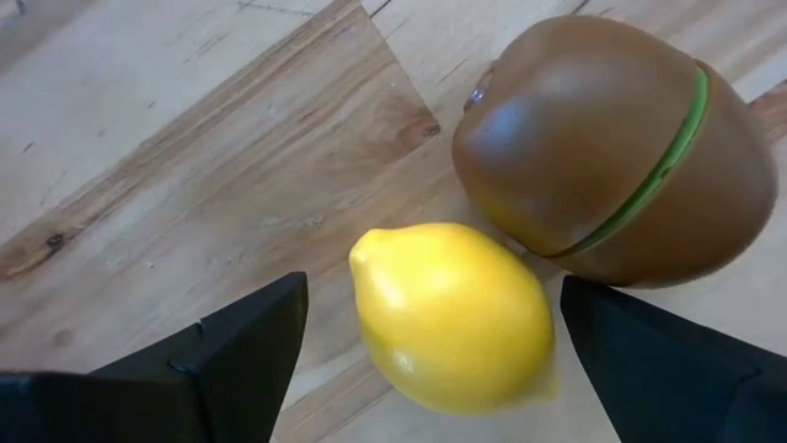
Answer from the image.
Question: With y growing downward, would a filter keeping objects whose y is smaller than the y of the brown kiwi keep the yellow lemon?
Answer: no

Question: To push the brown kiwi off the nearer of the photo's left and right edges, which side of it do I poke, right or left?
Answer: left

Question: Suppose the brown kiwi slid a tiny bit right within the picture. Would its on-screen distance from the yellow lemon grow?
Answer: yes

Question: When a scanner sweeps this picture from top to bottom, does it reach the yellow lemon earlier than the brown kiwi?
Answer: no

